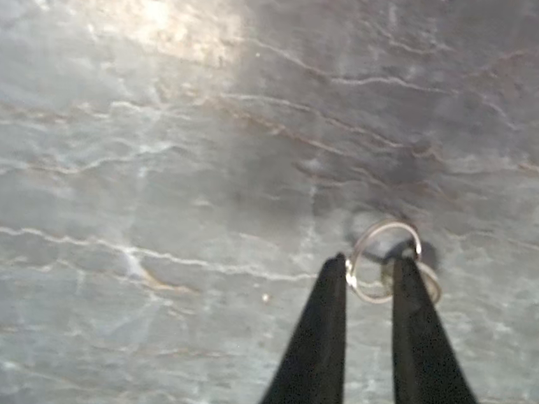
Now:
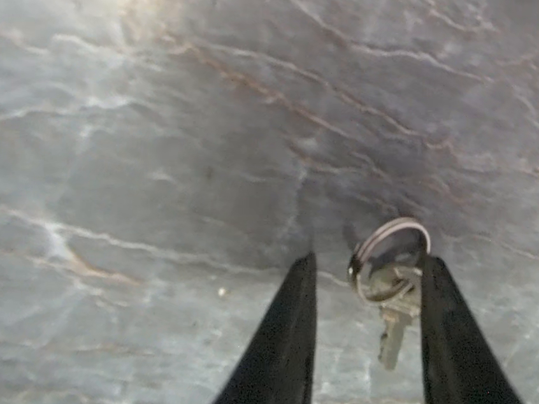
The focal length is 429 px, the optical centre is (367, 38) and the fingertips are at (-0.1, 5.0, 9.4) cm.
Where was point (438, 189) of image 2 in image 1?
[433, 192]
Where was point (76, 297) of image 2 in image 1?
[153, 308]
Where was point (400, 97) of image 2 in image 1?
[381, 116]
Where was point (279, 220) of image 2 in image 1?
[301, 231]
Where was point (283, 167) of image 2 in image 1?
[295, 186]
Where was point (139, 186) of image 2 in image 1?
[187, 212]
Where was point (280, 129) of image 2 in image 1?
[287, 154]
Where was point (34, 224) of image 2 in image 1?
[115, 249]
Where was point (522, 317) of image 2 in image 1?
out of view
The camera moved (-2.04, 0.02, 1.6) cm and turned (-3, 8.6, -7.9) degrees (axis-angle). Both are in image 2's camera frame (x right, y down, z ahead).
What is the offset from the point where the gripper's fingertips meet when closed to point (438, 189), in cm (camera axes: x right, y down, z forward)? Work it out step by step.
Match in image 1: (433, 192)
Lens distortion: small
With the camera's turn undone = (433, 192) rotated by (3, -8.6, 7.9) degrees = (348, 169)
Parallax in x = 348 - 438 = -90 px
Pixels from centre = 348 - 367 = -19 px
Depth = (focal length × move right - pixels from centre × move ahead) / parallax = (429 × (-2.04) - (-19) × 1.6) / (-90) = (-875.16 - (-30.4)) / (-90) = -844.76 / (-90) = 9.4 cm
Right of the camera ≈ 1.5 cm
Down from the camera ≈ 3.1 cm
Offset = (right, down, depth) - fingertips = (1.5, 3.1, 9.4) - (-0.1, 5.0, 9.4) = (1.6, -1.9, 0.0) cm
Would the fingertips close on that exact spot? maybe
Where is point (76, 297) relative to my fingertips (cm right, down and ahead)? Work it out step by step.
Match in image 1: (153, 308)
Lens distortion: small, but non-square pixels can throw off triangulation
Depth by eye ≈ 9.4 cm
Right of the camera ≈ -6.4 cm
Down from the camera ≈ 5.3 cm
Offset = (right, down, depth) - fingertips = (-6.4, 5.3, 9.4) - (-0.1, 5.0, 9.4) = (-6.3, 0.3, 0.0) cm
Would the fingertips close on that exact spot? no
